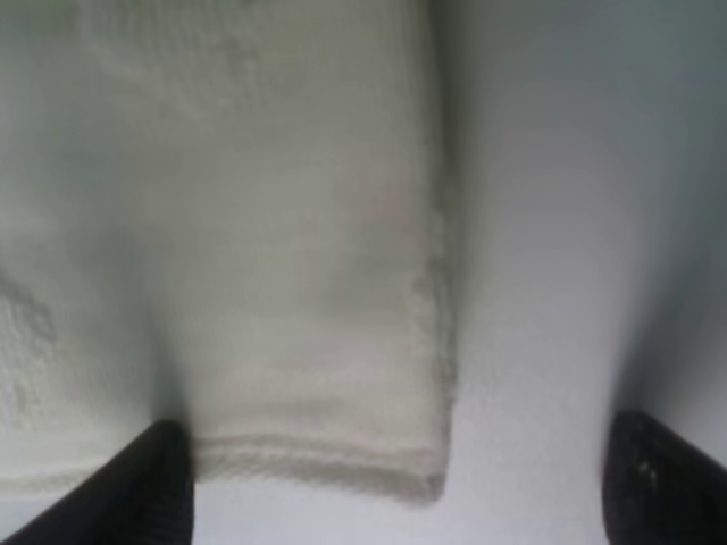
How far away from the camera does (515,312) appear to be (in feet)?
0.378

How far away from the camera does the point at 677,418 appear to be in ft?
0.387

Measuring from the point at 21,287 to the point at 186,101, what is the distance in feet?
0.153

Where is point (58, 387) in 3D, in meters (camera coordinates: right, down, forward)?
(-0.056, 0.022, 0.129)

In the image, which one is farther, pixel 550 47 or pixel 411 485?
pixel 411 485

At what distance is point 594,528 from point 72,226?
107 millimetres

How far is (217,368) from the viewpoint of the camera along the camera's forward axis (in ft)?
0.407

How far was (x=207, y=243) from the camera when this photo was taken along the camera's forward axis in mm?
116

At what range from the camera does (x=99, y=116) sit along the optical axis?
11.1cm

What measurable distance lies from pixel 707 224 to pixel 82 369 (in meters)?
0.109

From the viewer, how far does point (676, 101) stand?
0.334 feet

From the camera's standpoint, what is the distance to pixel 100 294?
0.122 metres

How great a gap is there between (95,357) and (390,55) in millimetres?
74

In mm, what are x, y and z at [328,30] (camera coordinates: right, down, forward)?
(-5, -35, 102)

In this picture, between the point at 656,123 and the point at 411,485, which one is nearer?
the point at 656,123

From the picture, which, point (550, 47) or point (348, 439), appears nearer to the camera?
point (550, 47)

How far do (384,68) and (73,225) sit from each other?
59 millimetres

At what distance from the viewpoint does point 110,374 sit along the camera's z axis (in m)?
0.127

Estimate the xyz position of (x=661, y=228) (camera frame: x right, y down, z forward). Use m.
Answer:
(0.046, -0.006, 0.108)

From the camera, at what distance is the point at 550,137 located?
105 mm

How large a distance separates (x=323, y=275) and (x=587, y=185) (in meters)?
0.044
